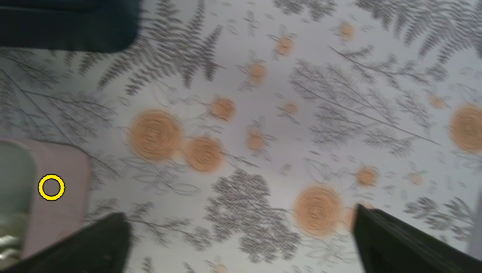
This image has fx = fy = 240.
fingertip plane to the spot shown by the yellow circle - 35 mm
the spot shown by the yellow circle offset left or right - 109 mm left
